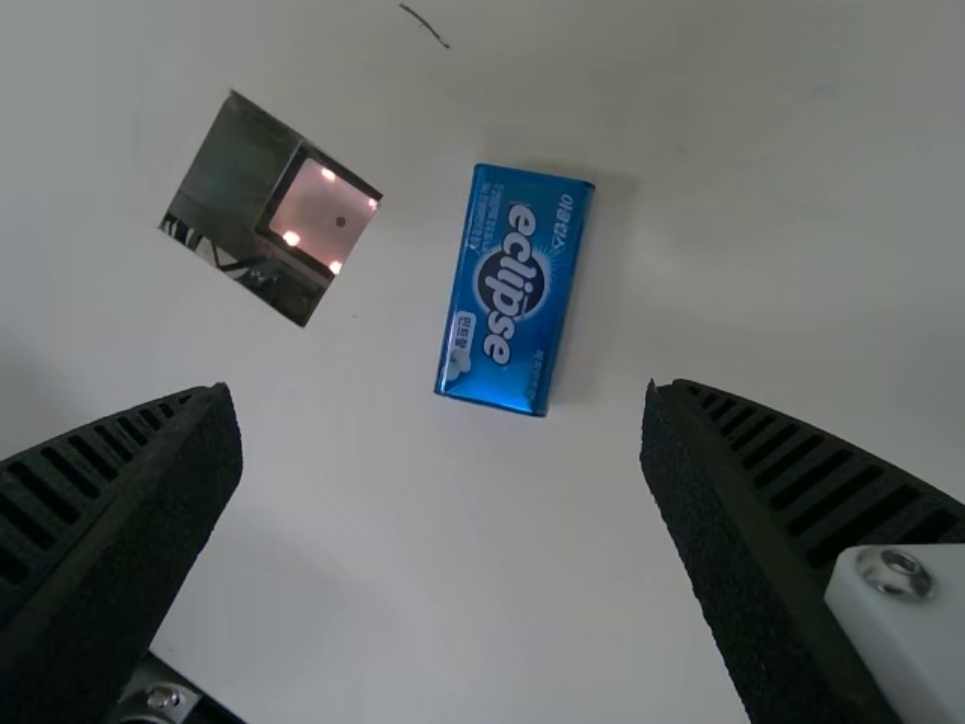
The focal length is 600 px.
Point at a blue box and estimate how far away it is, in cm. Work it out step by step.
Pixel: (523, 217)
Edges: (489, 404), (535, 174)
Apparent size = sqrt((535 - 489)**2 + (404 - 174)**2) = 235 px
Actual size ~ 7.3 cm
Depth = focal length * actual size / apparent size = 600 * 7.3 / 235 = 18.6 cm
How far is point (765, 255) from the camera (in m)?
0.193
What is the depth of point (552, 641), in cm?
22.2
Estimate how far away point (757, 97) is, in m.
0.188
